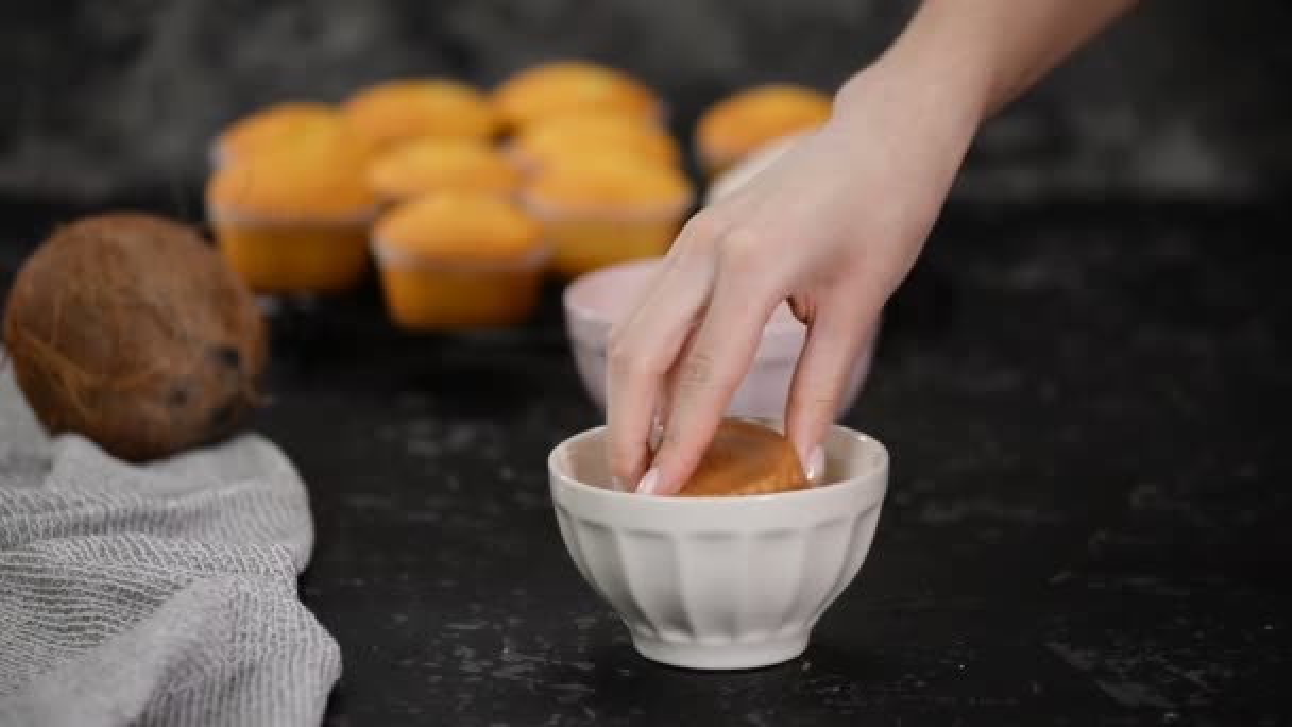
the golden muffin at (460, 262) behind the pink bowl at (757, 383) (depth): 225 mm
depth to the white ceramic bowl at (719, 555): 841 mm
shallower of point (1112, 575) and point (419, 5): point (1112, 575)
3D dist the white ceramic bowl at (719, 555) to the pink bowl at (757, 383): 185 mm
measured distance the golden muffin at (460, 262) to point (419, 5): 467 mm
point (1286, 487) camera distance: 1057 mm
